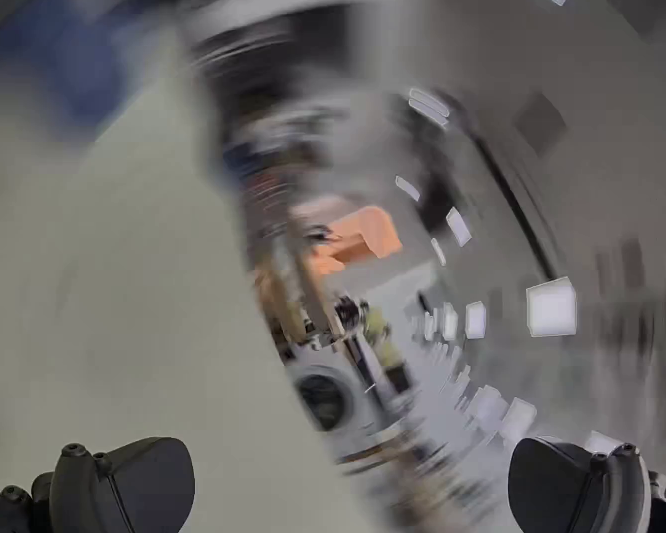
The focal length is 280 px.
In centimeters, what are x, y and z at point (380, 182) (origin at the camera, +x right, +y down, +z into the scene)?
(112.7, -207.0, 673.2)

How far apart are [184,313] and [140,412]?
25.7 cm

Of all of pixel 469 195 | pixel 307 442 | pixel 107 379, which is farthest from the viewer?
pixel 469 195

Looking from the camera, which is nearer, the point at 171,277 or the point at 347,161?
the point at 171,277

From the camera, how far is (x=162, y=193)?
0.59 m

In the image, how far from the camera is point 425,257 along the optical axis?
258.31 inches

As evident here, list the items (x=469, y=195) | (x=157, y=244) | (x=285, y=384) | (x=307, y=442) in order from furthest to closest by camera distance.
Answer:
(x=469, y=195)
(x=285, y=384)
(x=307, y=442)
(x=157, y=244)

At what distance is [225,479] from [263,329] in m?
0.57

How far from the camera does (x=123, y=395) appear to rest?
31.0 centimetres

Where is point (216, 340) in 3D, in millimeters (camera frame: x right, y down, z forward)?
(-279, 171, 626)

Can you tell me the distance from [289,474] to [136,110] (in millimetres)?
957

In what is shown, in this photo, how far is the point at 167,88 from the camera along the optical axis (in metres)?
0.68

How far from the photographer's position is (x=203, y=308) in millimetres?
632

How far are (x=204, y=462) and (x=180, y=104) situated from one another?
38.78 inches

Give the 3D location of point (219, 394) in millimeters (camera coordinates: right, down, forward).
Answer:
(-245, 264, 533)

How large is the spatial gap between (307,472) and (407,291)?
6.26 metres

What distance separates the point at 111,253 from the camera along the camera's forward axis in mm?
393

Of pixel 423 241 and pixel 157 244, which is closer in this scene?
pixel 157 244

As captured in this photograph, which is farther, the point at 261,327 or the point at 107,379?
the point at 261,327

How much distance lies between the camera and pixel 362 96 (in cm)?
481.7

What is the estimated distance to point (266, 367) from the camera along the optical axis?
81.8 centimetres

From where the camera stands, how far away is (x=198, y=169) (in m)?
0.82

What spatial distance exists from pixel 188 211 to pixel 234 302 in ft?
0.97
